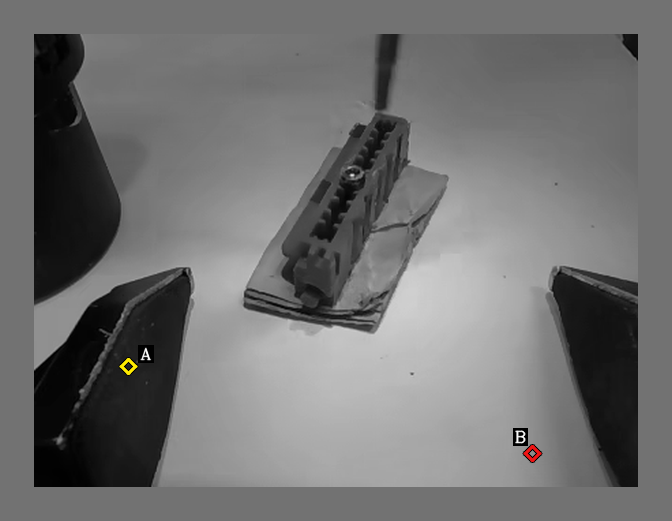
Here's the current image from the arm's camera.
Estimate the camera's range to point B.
Approximately 8.9 cm.
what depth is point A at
Approximately 7.6 cm.
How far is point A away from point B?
Approximately 6.6 cm.
